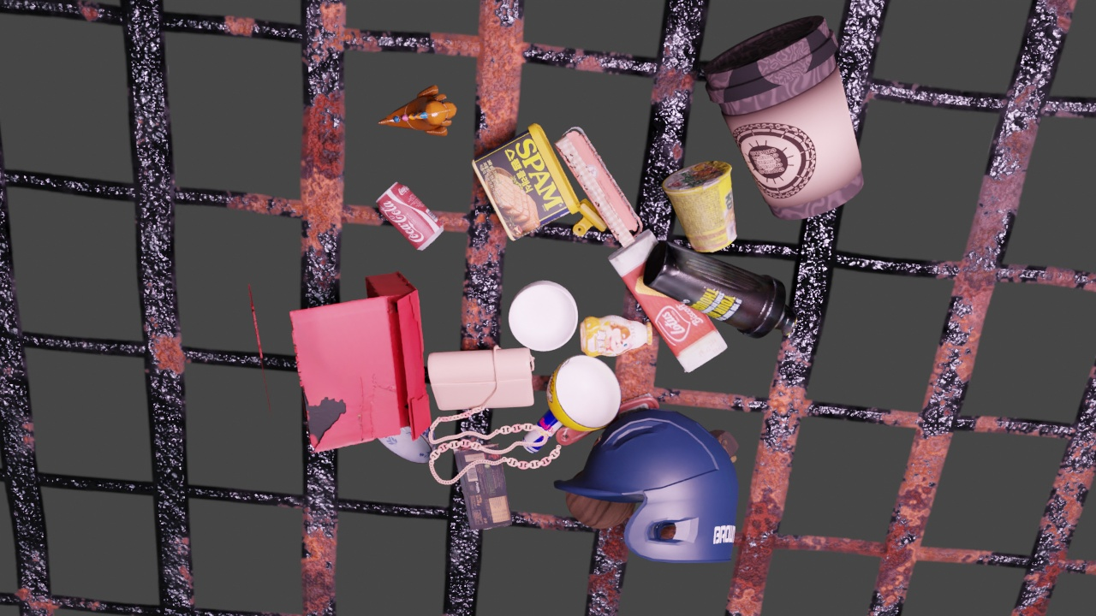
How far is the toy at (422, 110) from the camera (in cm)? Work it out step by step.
Edge pixels: (380, 120), (447, 134)
Actual span across the view ~ 9.4 cm
Span in pixels = sqrt((447 - 380)**2 + (134 - 120)**2) = 68 px
Focal length ~ 790 px
Depth = focal length * actual span / span in pixels = 790 * 9.4 / 68 = 109.2 cm
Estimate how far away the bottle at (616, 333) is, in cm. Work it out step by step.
Edge pixels: (580, 335), (652, 335)
Actual span across the view ~ 11.1 cm
Span in pixels = 652 - 580 = 72 px
Depth = focal length * actual span / span in pixels = 790 * 11.1 / 72 = 121.8 cm
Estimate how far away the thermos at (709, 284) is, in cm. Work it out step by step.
Edge pixels: (644, 267), (795, 318)
Actual span across the view ~ 23.1 cm
Span in pixels = sqrt((795 - 644)**2 + (318 - 267)**2) = 159 px
Depth = focal length * actual span / span in pixels = 790 * 23.1 / 159 = 114.8 cm
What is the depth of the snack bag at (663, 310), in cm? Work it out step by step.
Edge pixels: (627, 244), (707, 362)
Actual span across the view ~ 21.7 cm
Span in pixels = sqrt((707 - 627)**2 + (362 - 244)**2) = 143 px
Depth = focal length * actual span / span in pixels = 790 * 21.7 / 143 = 119.9 cm
